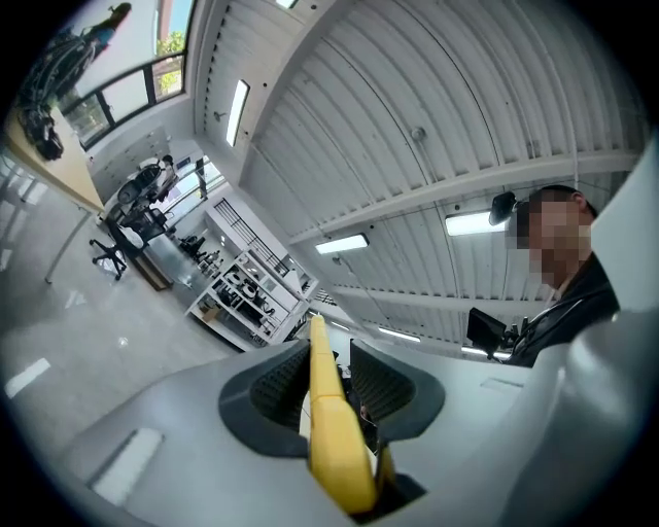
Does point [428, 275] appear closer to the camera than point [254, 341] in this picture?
yes
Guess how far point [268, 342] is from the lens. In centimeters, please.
328 centimeters
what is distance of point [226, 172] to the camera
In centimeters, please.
301 centimeters
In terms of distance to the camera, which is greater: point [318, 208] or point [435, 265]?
point [318, 208]
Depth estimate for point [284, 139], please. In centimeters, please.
186 centimeters
